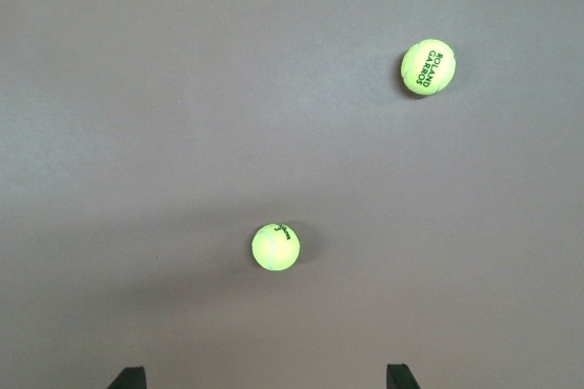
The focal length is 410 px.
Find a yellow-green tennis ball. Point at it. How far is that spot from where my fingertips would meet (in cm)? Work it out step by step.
Where the fingertips would meet: pixel (267, 371), depth ≈ 16.4 cm
Yellow-green tennis ball: pixel (428, 64), depth ≈ 50.5 cm
Ahead = object depth − fingertip depth = 50.5 − 16.4 = 34.1 cm
Right of the fingertips ≈ 17.9 cm
Down from the fingertips ≈ -25.8 cm
Total distance = √(ahead² + right² + down²) = √(34.1² + 17.9² + (-25.8)²) = 46.4 cm
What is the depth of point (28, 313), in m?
0.651
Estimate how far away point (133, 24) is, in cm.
55.9
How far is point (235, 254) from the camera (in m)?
0.629
